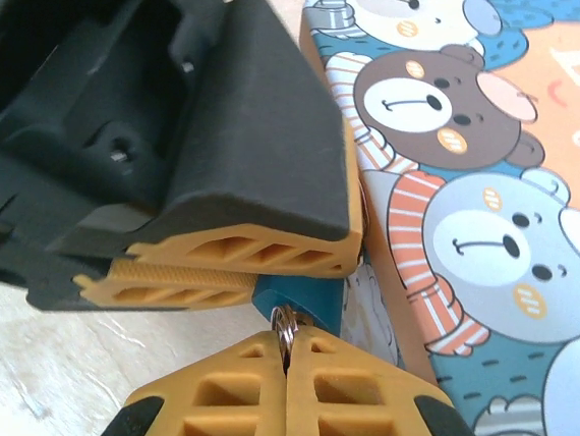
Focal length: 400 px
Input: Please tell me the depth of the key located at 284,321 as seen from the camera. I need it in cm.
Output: In this image, the depth of the key located at 284,321 is roughly 9.1 cm.
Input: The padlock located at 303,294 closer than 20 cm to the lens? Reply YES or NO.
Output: YES
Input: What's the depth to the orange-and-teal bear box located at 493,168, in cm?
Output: The distance between the lens and the orange-and-teal bear box located at 493,168 is 10.6 cm.
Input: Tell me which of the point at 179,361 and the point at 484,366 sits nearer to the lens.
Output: Of the point at 484,366 and the point at 179,361, the one nearer the lens is the point at 484,366.
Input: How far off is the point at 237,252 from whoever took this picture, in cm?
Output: The estimated depth of the point at 237,252 from the camera is 7.2 cm.
